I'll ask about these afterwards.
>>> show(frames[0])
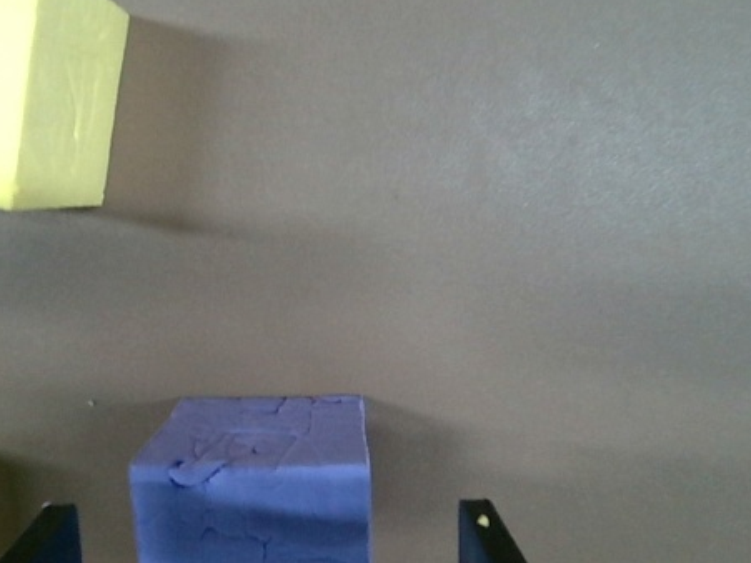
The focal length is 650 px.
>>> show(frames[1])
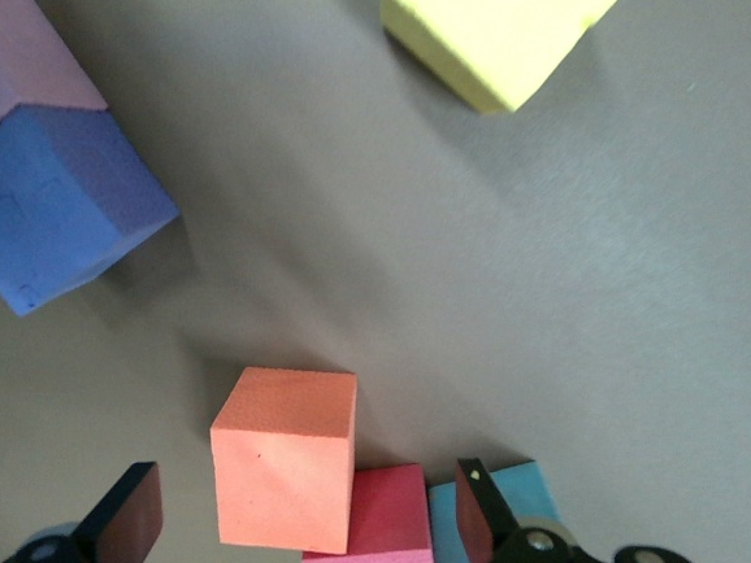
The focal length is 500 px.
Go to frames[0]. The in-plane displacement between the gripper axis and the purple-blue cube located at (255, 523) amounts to 0.4 centimeters to the left and 0.1 centimeters down.
